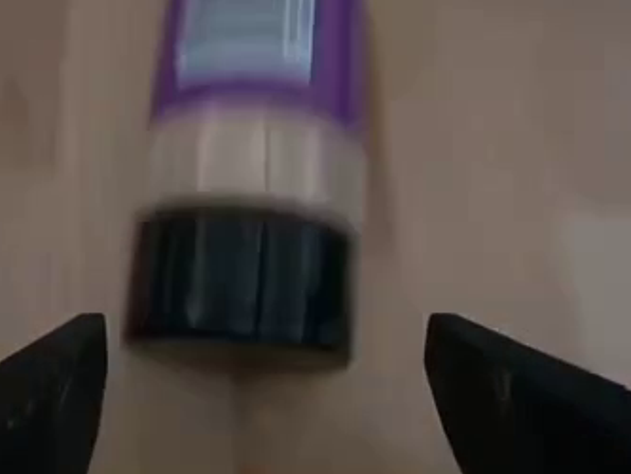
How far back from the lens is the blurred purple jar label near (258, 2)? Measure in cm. 11.8 centimeters
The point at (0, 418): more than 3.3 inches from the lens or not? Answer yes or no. no
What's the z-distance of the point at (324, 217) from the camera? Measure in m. 0.111 meters
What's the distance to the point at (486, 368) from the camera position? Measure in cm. 9.1 centimeters
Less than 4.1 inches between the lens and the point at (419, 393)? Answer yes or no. no
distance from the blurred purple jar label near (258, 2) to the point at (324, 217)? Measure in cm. 4.4 centimeters
